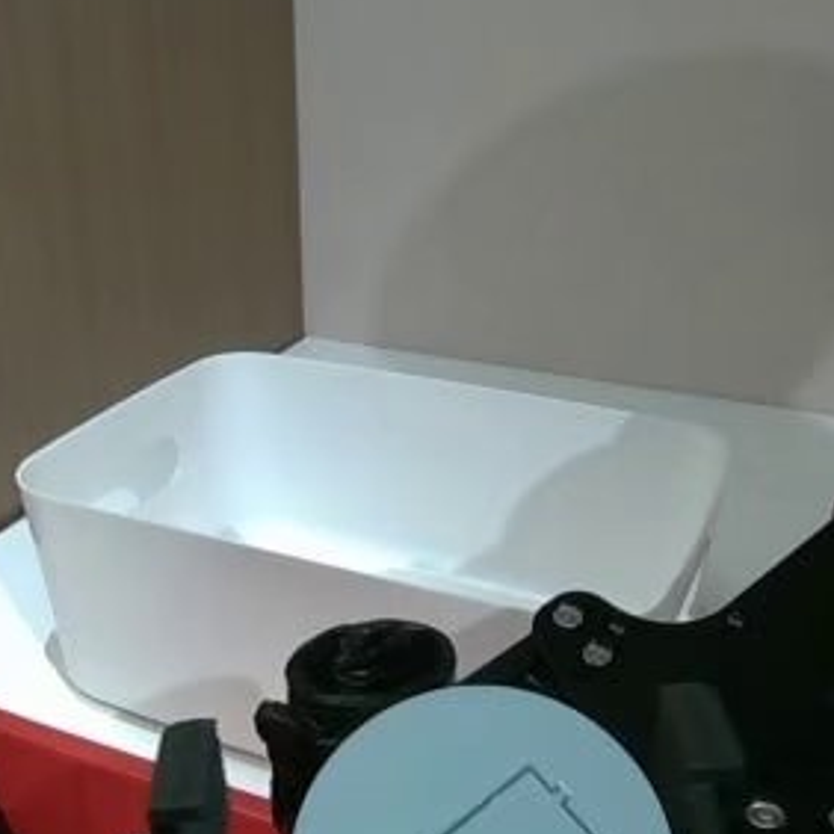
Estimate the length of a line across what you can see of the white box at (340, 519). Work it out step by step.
True size ~ 31.2 cm
Edge pixels: (55, 610), (661, 417)
Size in pixels = sqrt((661 - 55)**2 + (610 - 417)**2) = 636 px
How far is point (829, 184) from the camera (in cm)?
81.3
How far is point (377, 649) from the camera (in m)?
0.320
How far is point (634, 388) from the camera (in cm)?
91.9
